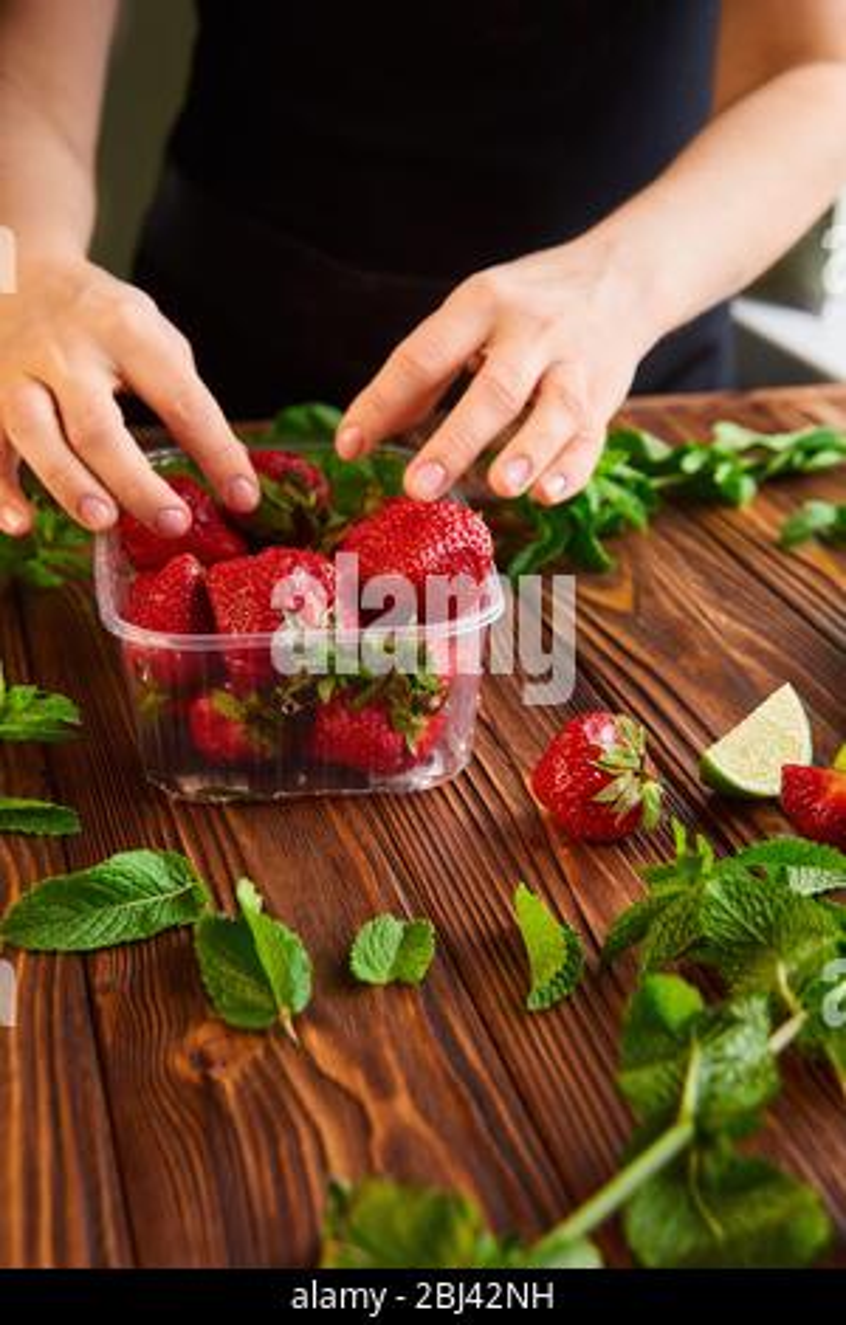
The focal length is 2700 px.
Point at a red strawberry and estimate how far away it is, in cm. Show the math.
Position in the image: (421, 542)
Edge pixels: (342, 542), (492, 548)
Apparent size = √((492 - 342)² + (548 - 542)²) = 150 px
Physical size ≈ 4.8 cm
Distance from the camera = focal length · physical size / apparent size = 2700 · 4.8 / 150 = 86.4 cm
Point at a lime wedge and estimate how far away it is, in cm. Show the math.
Position in the image: (759, 748)
Edge pixels: (714, 790), (802, 709)
Apparent size = √((802 - 714)² + (790 - 709)²) = 120 px
Physical size ≈ 4.0 cm
Distance from the camera = focal length · physical size / apparent size = 2700 · 4.0 / 120 = 90.0 cm
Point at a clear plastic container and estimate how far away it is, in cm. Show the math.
Position in the image: (294, 700)
Edge pixels: (128, 683), (475, 717)
Apparent size = √((475 - 128)² + (717 - 683)²) = 349 px
Physical size ≈ 11.2 cm
Distance from the camera = focal length · physical size / apparent size = 2700 · 11.2 / 349 = 86.6 cm
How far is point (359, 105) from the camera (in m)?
1.220
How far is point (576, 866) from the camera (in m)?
0.848
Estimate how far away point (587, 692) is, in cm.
95.7
